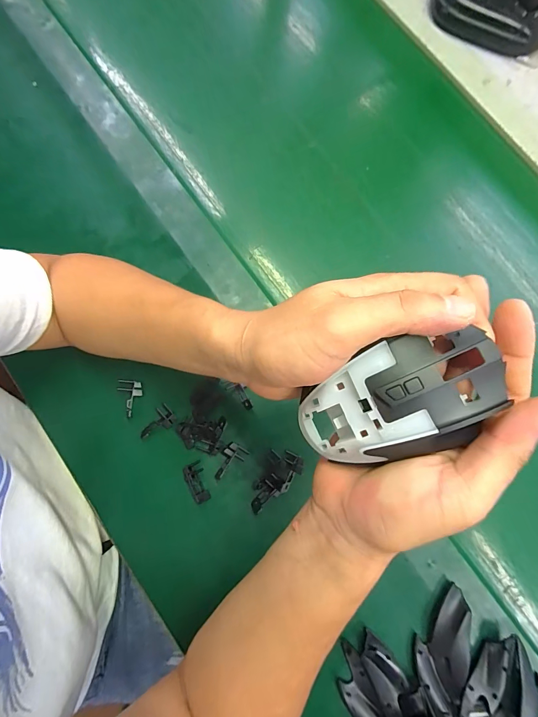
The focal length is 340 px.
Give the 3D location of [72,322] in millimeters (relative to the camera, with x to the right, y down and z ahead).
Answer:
(-177, -33, 311)

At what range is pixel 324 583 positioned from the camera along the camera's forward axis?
0.712 feet

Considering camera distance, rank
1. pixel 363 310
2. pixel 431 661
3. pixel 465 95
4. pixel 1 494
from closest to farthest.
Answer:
pixel 363 310 → pixel 1 494 → pixel 431 661 → pixel 465 95

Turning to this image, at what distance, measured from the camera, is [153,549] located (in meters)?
0.411

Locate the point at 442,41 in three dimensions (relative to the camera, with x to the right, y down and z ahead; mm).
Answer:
(249, -456, 494)

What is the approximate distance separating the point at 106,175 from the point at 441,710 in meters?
0.690

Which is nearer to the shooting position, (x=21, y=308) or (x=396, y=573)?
(x=21, y=308)

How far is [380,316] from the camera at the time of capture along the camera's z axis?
6.54 inches

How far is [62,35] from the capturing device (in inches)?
18.45

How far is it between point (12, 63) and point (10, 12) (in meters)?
0.111

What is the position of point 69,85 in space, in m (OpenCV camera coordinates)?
(-0.267, -0.364, 0.459)

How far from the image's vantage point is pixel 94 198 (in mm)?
433

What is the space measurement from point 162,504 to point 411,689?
1.072 ft

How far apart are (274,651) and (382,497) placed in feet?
0.495

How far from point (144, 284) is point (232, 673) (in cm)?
30.2

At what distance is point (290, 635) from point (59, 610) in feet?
0.695

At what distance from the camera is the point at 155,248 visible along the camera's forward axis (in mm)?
426

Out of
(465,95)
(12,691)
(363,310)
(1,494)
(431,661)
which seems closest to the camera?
(363,310)

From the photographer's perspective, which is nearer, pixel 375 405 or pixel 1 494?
pixel 375 405

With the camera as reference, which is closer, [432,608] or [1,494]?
[1,494]

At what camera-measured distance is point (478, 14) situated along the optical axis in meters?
0.458

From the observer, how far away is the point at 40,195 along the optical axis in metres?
0.439

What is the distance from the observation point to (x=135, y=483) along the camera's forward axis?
0.442 metres
